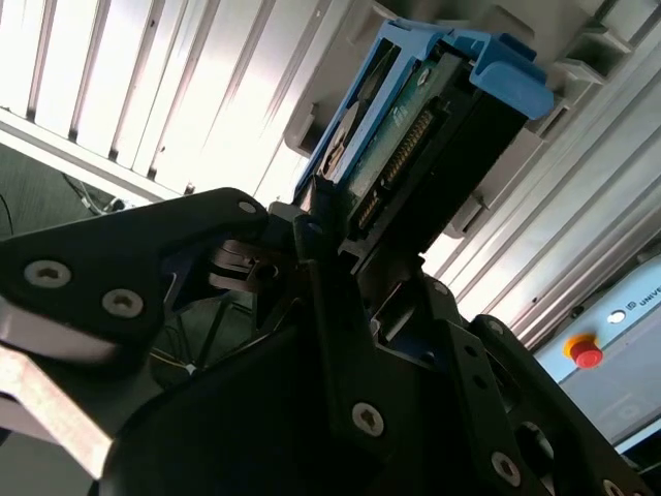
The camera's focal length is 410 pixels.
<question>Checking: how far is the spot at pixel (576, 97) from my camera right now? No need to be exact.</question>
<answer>About 14 in.</answer>
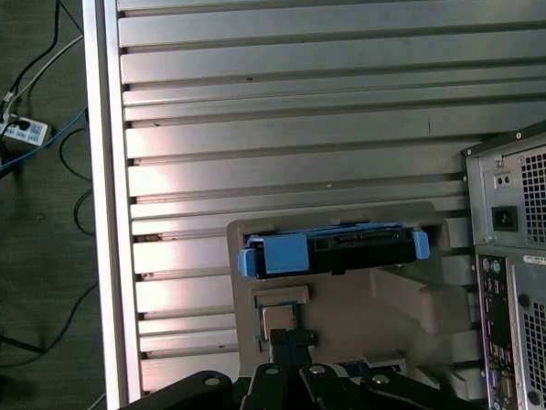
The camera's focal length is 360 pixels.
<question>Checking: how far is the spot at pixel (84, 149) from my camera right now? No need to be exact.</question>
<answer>About 47 in.</answer>
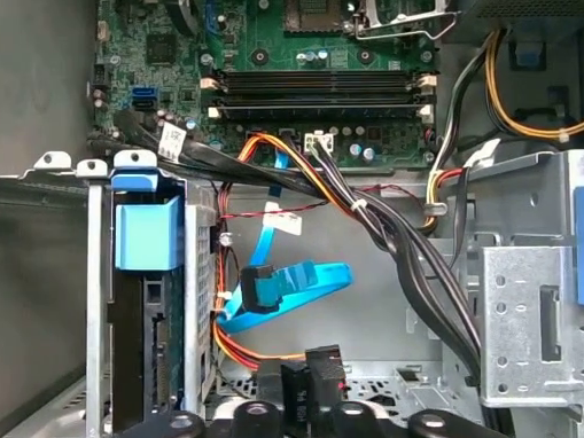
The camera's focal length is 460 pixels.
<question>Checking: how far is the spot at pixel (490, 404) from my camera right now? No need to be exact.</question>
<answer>About 7 in.</answer>
